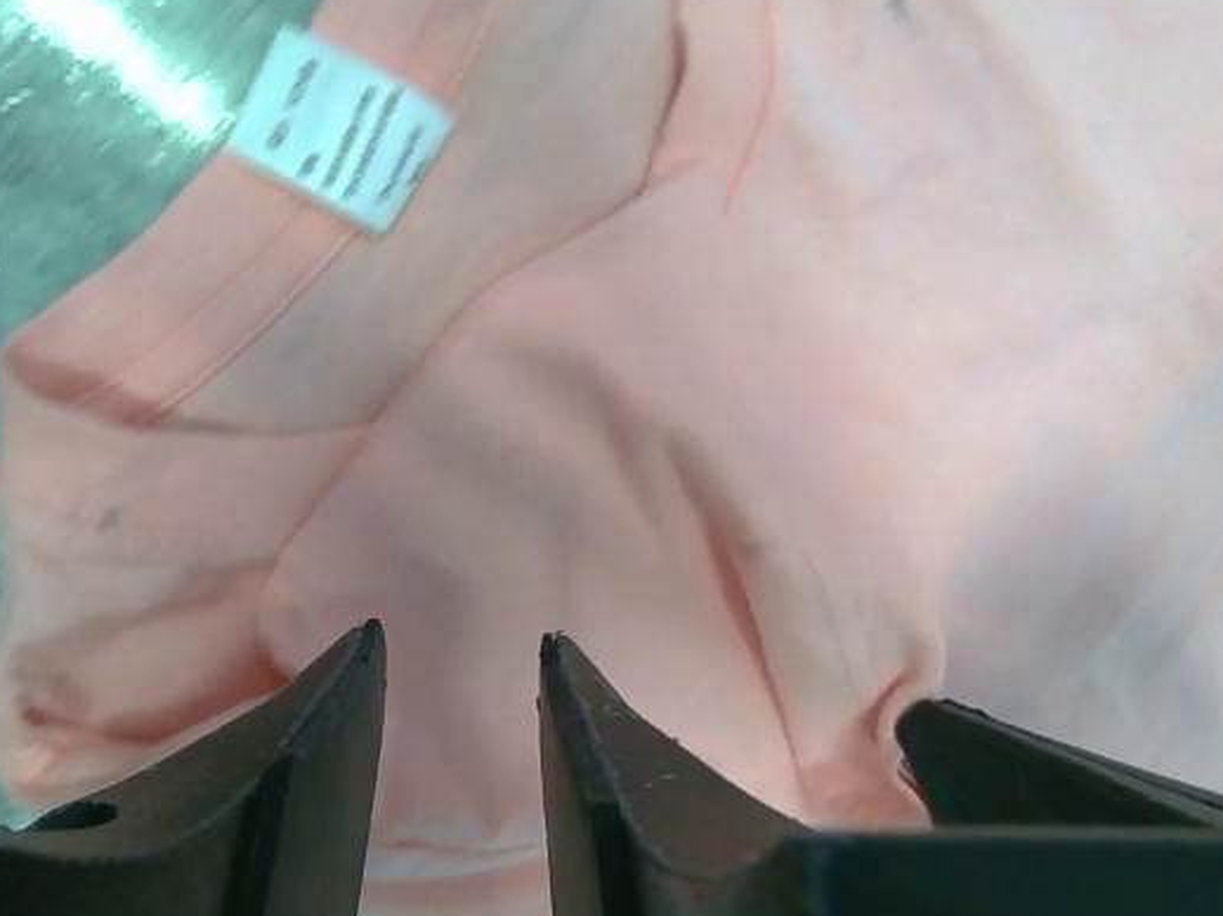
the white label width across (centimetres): 3
